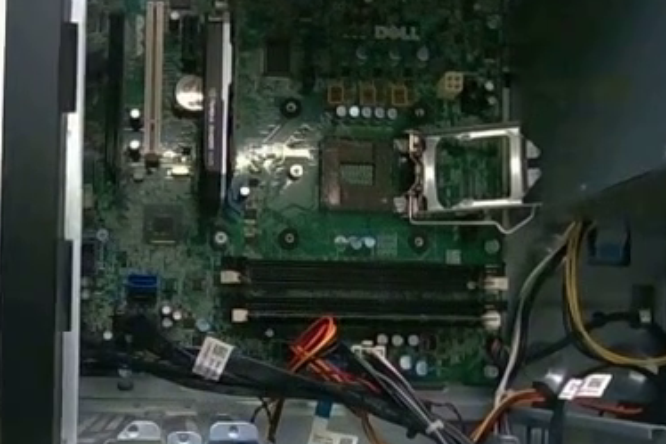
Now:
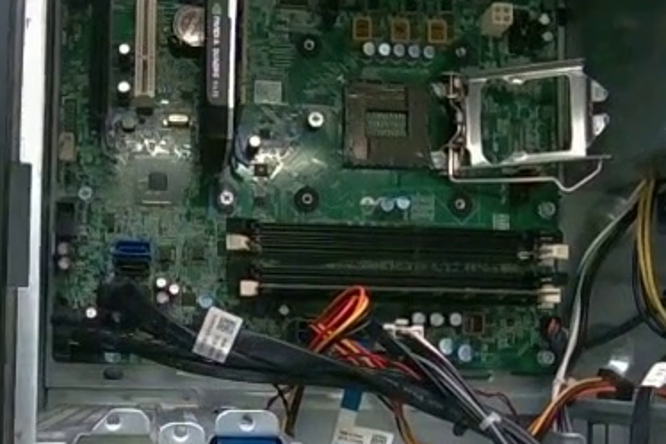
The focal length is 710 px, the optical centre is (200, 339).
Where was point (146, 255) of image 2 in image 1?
[154, 287]
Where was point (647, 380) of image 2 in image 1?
[562, 394]
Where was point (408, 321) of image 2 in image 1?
[373, 342]
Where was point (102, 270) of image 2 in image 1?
[116, 298]
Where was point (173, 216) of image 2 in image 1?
[176, 253]
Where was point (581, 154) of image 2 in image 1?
[518, 202]
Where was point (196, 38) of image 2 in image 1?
[195, 103]
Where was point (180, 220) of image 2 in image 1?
[182, 256]
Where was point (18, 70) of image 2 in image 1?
[63, 170]
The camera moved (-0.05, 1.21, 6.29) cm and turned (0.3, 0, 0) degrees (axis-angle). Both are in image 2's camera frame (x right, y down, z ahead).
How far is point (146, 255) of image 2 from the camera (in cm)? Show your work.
Same point in image 1: (154, 287)
Lens distortion: small
With the camera's turn undone = (154, 287) rotated by (-0.3, 0, 0) degrees = (154, 291)
Disparity in y = 291 − 255 = 36 px
Pixels from centre = 291 − 339 = -48 px
Depth = (focal length × move down − pixels from centre × move ahead) / disparity = (710 × 1.21 − (-48) × 6.29) / 36 = (859.1 − (-301.92)) / 36 = 1161.02 / 36 = 32.3 cm
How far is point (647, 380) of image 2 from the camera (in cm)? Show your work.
Same point in image 1: (562, 394)
Lens distortion: small
With the camera's turn undone = (562, 394) rotated by (-0.3, 0, 0) degrees = (562, 398)
Disparity in x = 562 − 647 = -85 px
Pixels from centre = 562 − 200 = 362 px
Depth = (focal length × move right − pixels from centre × move ahead) / disparity = (710 × (-0.05) − 362 × 6.29) / (-85) = (-35.5 − 2276.98) / (-85) = -2312.48 / (-85) = 27.2 cm
